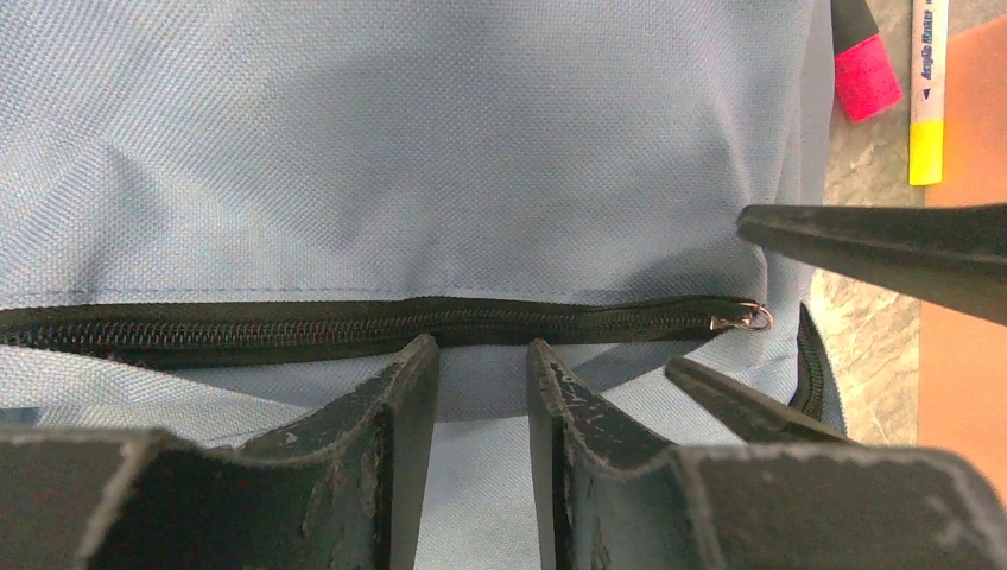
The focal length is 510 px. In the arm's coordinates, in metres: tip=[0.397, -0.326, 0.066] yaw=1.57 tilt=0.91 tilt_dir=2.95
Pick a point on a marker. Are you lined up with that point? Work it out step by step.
Marker: at (928, 101)
Going straight down, the gripper lands at: (481, 348)
Offset right in the image: about 0.228 m
Offset up in the image: about 0.111 m
Image right, in the arm's axes = (cos(yaw), sin(yaw)) = (cos(1.57), sin(1.57)) = (0.001, 1.000)
Image up, in the arm's axes = (-sin(yaw), cos(yaw)) = (-1.000, 0.001)
Move = offset right * image right + offset up * image up = 0.228 * (0.001, 1.000) + 0.111 * (-1.000, 0.001) = (-0.111, 0.228) m
New position = tip + move = (0.397, -0.326) + (-0.111, 0.228) = (0.286, -0.098) m
Length of the move = sqrt((-0.111)^2 + 0.228^2) = 0.254 m
Lined up (within 0.02 m)? 0.254 >= 0.02, so no
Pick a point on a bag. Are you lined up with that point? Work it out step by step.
Bag: at (316, 178)
Going straight down, the gripper lands at: (481, 348)
Offset right in the image: about -0.044 m
Offset up in the image: about 0.043 m
Image right, in the arm's axes = (cos(yaw), sin(yaw)) = (cos(1.57), sin(1.57)) = (0.001, 1.000)
Image up, in the arm's axes = (-sin(yaw), cos(yaw)) = (-1.000, 0.001)
Move = offset right * image right + offset up * image up = -0.044 * (0.001, 1.000) + 0.043 * (-1.000, 0.001) = (-0.043, -0.044) m
New position = tip + move = (0.397, -0.326) + (-0.043, -0.044) = (0.354, -0.370) m
Length of the move = sqrt((-0.043)^2 + (-0.044)^2) = 0.062 m
Lined up (within 0.02 m)? 0.062 >= 0.02, so no
